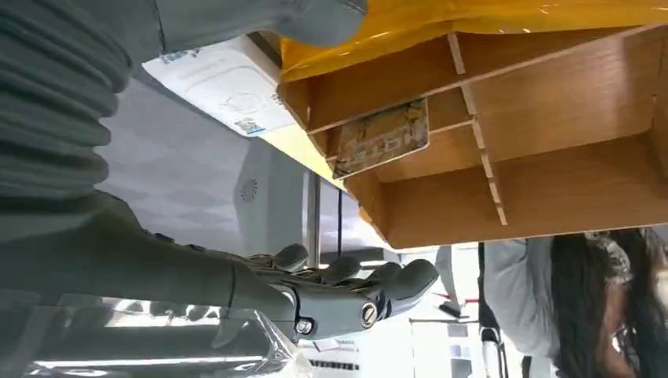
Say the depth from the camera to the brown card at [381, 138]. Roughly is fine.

174 millimetres

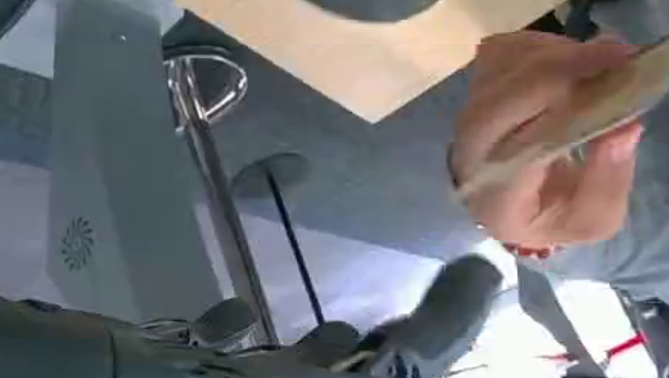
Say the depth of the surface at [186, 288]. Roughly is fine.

1116 millimetres

